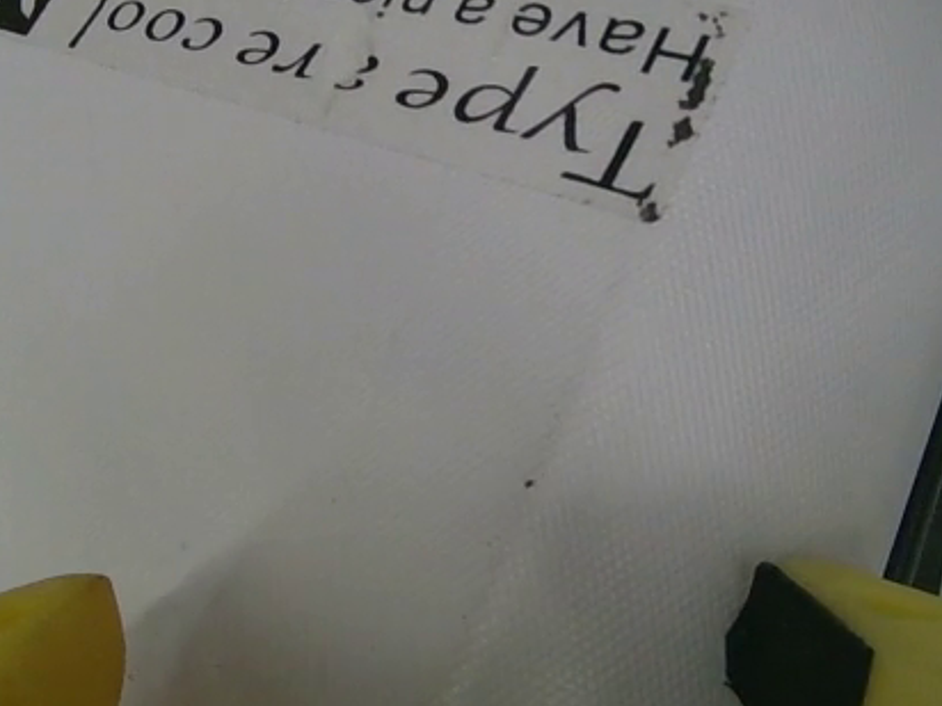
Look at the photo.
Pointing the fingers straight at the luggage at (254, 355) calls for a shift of 2.5 cm left and 1.0 cm up.
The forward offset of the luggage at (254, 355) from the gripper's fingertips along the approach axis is 3.6 cm.
